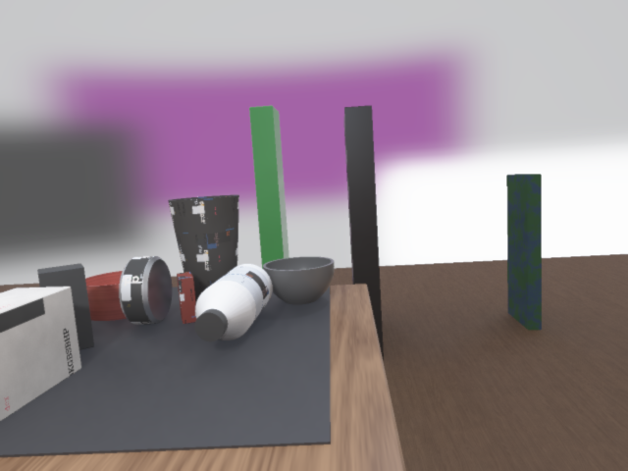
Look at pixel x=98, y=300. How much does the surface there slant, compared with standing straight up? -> ~2°
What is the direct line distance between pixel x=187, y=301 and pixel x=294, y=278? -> ~0.14 metres
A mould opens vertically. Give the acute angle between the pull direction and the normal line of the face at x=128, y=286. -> ~69°
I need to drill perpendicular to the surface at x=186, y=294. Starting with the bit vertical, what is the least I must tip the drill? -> ~90°
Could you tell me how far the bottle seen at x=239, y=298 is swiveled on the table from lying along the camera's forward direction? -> ~7°
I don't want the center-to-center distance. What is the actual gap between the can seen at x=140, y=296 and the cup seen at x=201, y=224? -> ~0.02 metres
